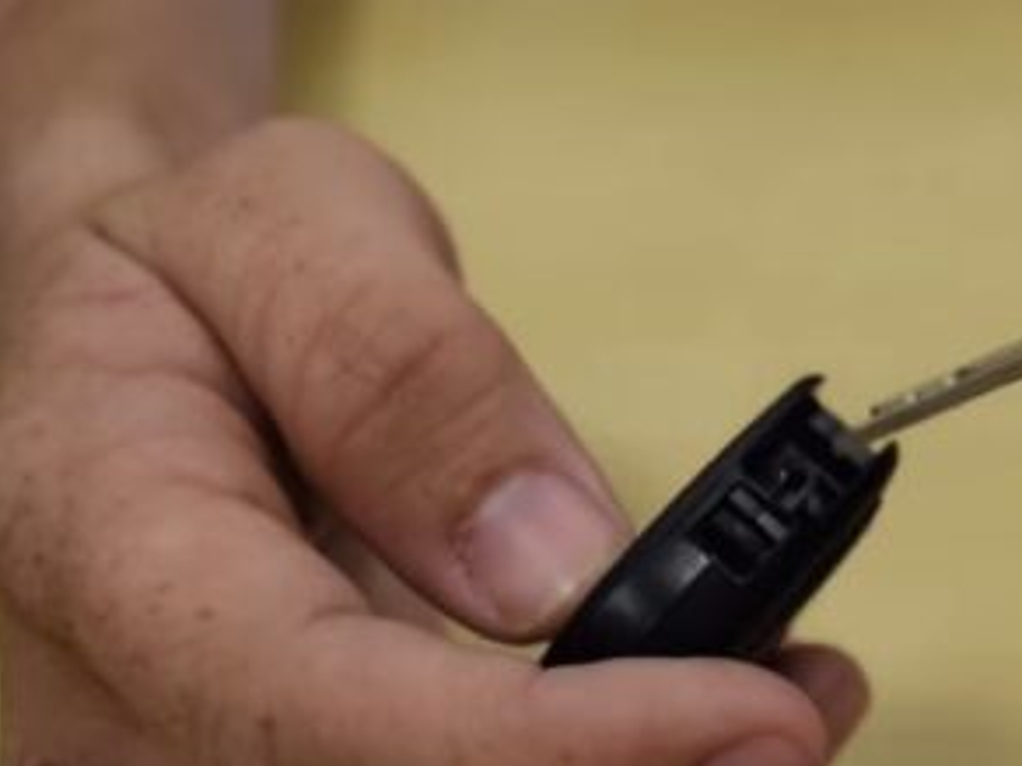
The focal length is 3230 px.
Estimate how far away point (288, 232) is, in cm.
36.6
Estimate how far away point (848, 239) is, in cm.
44.6
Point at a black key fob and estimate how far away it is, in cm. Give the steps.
Pixel: (736, 543)
Edge pixels: (544, 666), (862, 442)
Span in pixels = √((862 − 544)² + (666 − 442)²) = 389 px
Real span ≈ 3.9 cm
Distance = focal length × real span ÷ span in pixels = 3230 × 3.9 ÷ 389 = 32.4 cm
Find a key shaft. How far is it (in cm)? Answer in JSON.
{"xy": [1006, 365], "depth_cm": 31.6}
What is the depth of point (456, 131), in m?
0.463
